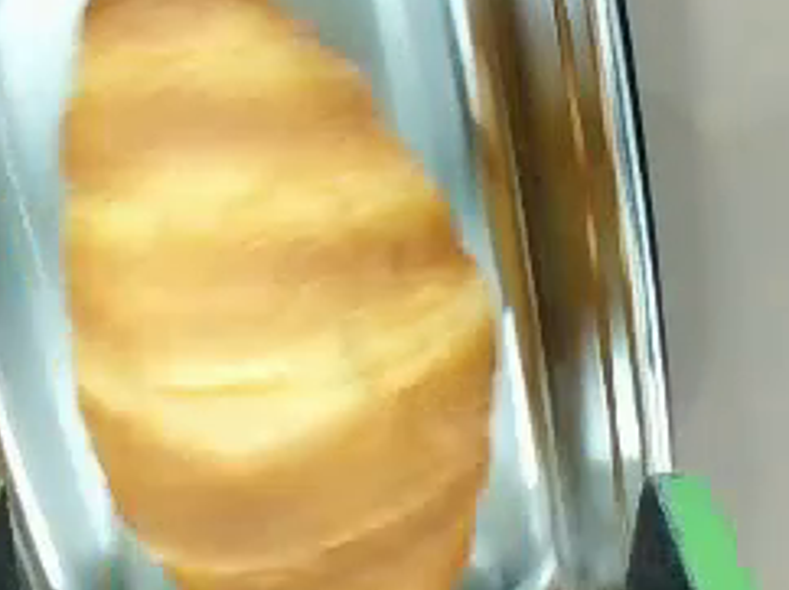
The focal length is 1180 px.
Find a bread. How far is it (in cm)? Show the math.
Pixel: (278, 304)
Edge pixels: (75, 345), (492, 333)
Span in the image = sqrt((492 - 75)^2 + (345 - 333)^2) = 417 px
Real span ≈ 6.6 cm
Depth = focal length * real span / span in the image = 1180 * 6.6 / 417 = 18.7 cm
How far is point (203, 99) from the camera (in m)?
0.175
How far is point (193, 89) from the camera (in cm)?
17.6
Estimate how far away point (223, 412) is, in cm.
17.4
